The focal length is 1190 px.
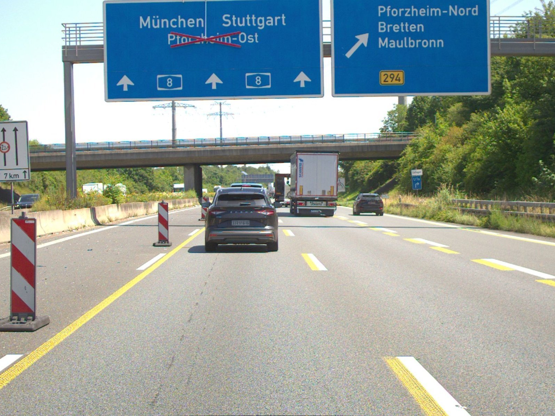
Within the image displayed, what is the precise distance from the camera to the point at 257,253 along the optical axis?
2879 centimetres

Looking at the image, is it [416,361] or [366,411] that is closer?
[366,411]

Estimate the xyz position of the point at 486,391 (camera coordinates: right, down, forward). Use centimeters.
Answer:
(161, 141, 921)

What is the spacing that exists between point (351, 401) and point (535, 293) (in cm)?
1026

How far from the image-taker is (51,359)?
10.7 m

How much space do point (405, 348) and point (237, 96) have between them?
39.4 meters

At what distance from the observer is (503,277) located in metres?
21.8

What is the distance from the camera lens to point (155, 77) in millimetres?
50298

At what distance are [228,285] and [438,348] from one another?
8043mm

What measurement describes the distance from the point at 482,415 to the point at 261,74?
42.8 meters

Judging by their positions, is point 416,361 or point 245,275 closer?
point 416,361

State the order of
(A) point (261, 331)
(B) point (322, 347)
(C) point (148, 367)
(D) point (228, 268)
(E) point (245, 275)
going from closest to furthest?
(C) point (148, 367) < (B) point (322, 347) < (A) point (261, 331) < (E) point (245, 275) < (D) point (228, 268)

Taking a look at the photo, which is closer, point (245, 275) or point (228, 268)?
point (245, 275)

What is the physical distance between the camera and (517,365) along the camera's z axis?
10.6 meters

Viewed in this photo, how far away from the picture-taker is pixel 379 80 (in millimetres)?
50492

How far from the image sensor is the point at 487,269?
79.0 feet

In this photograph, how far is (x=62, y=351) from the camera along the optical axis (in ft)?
36.9

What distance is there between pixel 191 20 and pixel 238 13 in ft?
6.46

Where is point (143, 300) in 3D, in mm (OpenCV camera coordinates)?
(-1886, 1293, 16691)

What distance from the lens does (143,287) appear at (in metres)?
18.7

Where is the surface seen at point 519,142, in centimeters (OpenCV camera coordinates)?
(1418, -380, 6980)

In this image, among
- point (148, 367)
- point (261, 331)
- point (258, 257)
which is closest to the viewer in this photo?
point (148, 367)

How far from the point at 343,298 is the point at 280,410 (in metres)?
9.00
